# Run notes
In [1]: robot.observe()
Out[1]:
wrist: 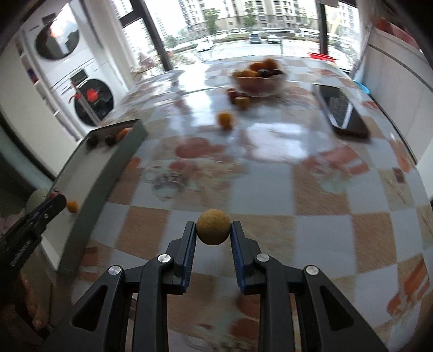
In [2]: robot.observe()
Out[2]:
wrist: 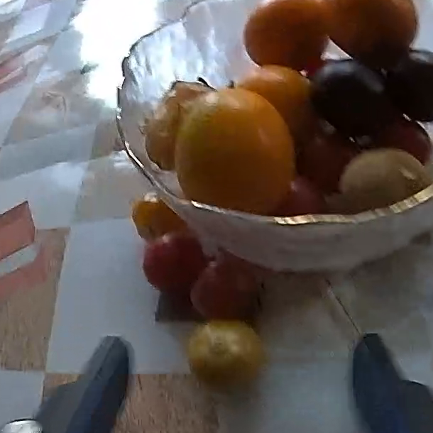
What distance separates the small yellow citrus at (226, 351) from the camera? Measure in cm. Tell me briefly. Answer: Estimated at 11.4cm.
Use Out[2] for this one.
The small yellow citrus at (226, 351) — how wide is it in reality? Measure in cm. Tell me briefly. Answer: About 2.1cm across.
